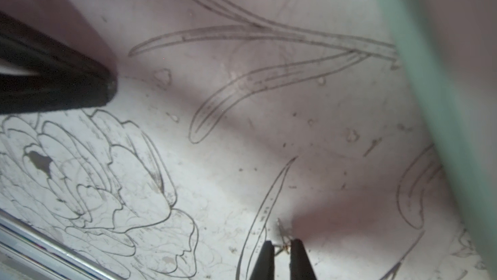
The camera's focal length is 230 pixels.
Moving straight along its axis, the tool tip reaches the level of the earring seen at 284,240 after 0.007 m.
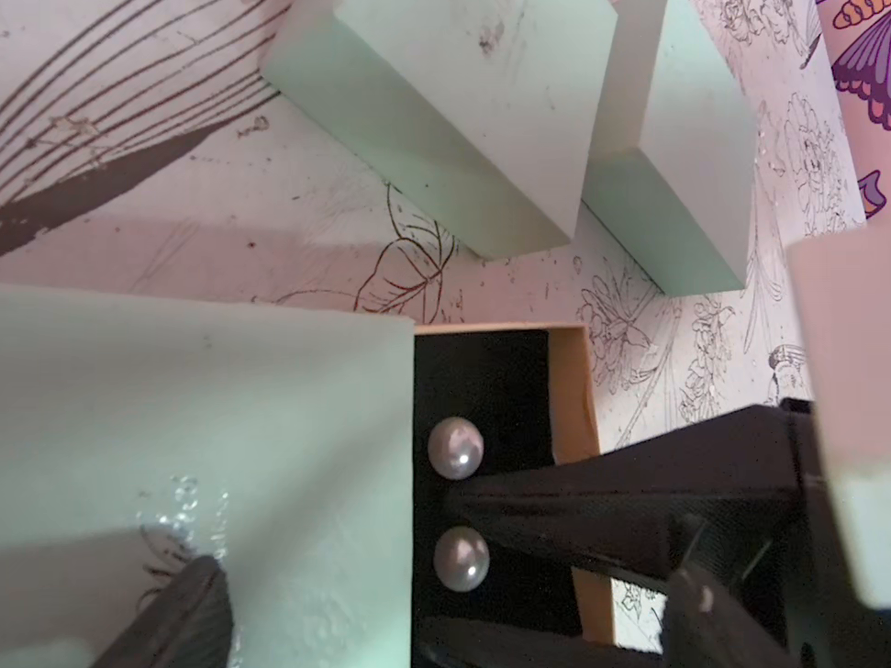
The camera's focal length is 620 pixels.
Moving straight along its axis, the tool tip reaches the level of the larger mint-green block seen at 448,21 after 0.100 m.
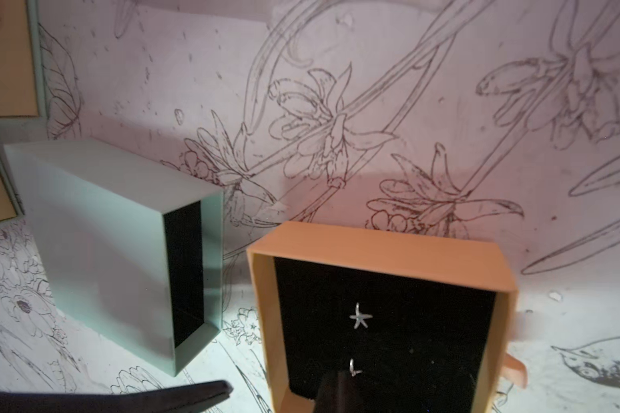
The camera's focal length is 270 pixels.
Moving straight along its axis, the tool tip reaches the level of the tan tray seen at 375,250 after 0.021 m.
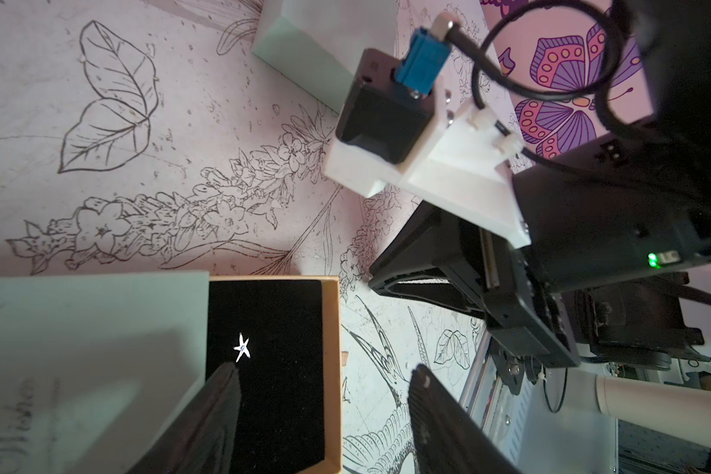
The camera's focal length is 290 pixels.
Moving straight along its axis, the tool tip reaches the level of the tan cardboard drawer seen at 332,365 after 0.041 m.
